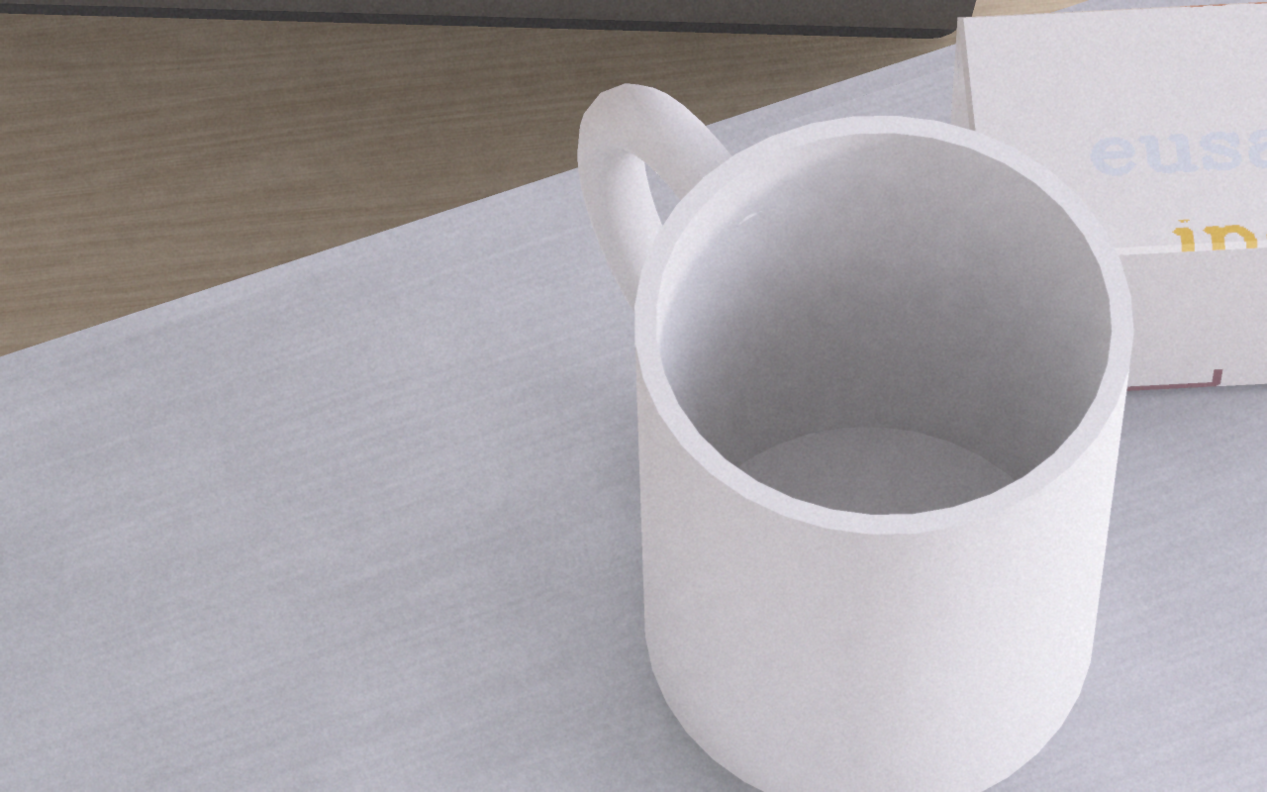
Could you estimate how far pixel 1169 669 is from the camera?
2.312ft

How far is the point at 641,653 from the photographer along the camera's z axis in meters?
0.708

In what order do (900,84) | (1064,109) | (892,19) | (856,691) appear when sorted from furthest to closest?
(892,19) → (900,84) → (1064,109) → (856,691)

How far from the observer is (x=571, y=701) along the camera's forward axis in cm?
70.4

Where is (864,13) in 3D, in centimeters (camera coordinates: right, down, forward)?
(5.1, -8.5, 104.0)

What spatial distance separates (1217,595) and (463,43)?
15.76 inches

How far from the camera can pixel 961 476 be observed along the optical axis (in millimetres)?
719

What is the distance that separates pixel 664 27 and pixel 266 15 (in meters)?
0.091

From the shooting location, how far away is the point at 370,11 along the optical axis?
3.499 feet

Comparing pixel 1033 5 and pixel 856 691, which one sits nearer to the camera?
pixel 856 691

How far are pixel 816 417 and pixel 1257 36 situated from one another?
3.51 inches

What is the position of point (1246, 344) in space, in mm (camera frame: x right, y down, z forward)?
(94, -8, 720)

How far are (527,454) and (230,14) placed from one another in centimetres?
36.9

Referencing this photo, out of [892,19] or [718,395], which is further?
[892,19]

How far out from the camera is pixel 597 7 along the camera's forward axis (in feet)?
3.427

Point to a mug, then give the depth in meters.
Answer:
(870, 394), 0.716 meters

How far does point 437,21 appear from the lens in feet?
3.521

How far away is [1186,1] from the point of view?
77.1cm
